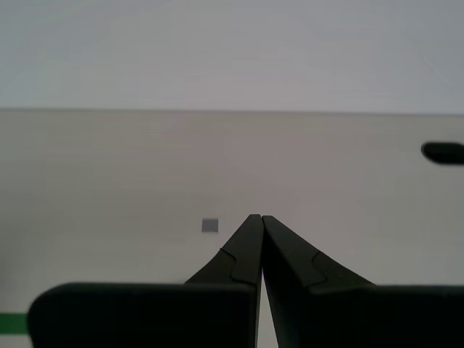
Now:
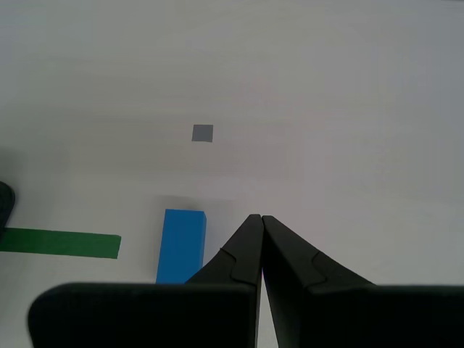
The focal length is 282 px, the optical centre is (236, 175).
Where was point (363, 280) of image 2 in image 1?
on the gripper
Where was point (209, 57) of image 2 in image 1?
[213, 164]
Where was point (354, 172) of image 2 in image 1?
[336, 252]
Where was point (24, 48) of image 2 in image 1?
[72, 164]
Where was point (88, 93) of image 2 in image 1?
[119, 195]
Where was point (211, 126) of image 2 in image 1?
[217, 220]
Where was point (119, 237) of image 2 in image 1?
hidden
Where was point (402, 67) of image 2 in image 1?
[365, 164]
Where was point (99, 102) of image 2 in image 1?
[127, 203]
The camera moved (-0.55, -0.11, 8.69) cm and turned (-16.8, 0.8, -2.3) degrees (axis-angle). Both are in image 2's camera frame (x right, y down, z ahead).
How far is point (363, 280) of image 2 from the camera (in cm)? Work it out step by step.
Same point in image 1: it moves with the camera, so can't triangulate
Depth ≈ 5.9 cm
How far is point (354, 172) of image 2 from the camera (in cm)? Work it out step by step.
Same point in image 1: (336, 252)
Lens distortion: small
Without the rotation = (336, 252) rotated by (16.8, -0.8, 2.3) degrees = (327, 171)
Parallax in x = 327 - 354 = -27 px
Pixels from centre = 327 - 236 = 91 px
Depth = (focal length × move right - pixels from centre × move ahead) / parallax = (282 × (-0.55) - 91 × 8.69) / (-27) = (-155.1 - 790.79) / (-27) = -945.89 / (-27) = 35.0 cm
